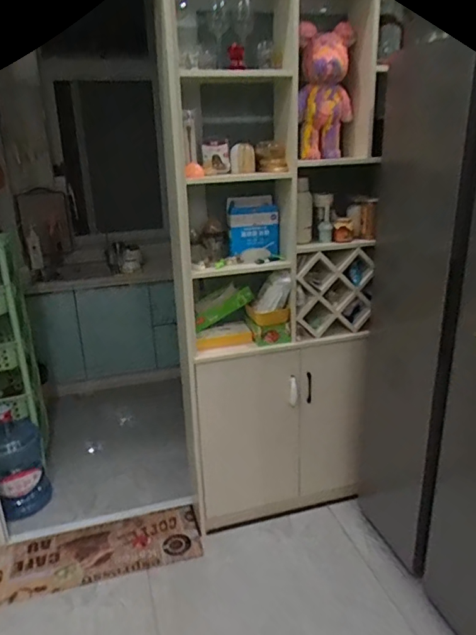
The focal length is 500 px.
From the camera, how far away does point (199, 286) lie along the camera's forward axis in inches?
71.60

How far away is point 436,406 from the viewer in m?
1.461

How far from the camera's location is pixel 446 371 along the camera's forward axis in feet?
4.424

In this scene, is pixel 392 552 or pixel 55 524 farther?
pixel 55 524

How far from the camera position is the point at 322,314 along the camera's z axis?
1.908m

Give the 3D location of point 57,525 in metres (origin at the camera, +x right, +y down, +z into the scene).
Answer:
(-0.787, 0.906, 2.163)

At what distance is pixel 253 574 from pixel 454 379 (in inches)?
42.84

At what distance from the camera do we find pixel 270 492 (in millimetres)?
2139

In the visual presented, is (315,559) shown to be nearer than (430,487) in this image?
No

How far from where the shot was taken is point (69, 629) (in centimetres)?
165.2

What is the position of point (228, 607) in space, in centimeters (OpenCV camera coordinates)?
(-3.2, 100.9, 172.4)

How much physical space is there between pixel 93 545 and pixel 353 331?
1.377 m

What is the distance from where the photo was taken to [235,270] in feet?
5.828

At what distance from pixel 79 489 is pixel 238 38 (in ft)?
6.512

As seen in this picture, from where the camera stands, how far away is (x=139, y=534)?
207.3cm

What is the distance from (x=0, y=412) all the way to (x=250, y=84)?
1.631m

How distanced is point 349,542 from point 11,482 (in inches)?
56.55

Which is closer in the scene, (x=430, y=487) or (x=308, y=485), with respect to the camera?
(x=430, y=487)

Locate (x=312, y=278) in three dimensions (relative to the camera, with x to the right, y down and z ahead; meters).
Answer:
(0.274, -0.142, 1.821)

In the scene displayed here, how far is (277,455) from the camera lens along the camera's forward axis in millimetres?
2087

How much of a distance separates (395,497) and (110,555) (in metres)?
1.206

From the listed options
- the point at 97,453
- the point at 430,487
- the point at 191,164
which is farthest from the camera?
the point at 97,453

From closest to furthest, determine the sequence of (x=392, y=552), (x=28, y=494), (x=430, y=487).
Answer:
(x=430, y=487) < (x=392, y=552) < (x=28, y=494)
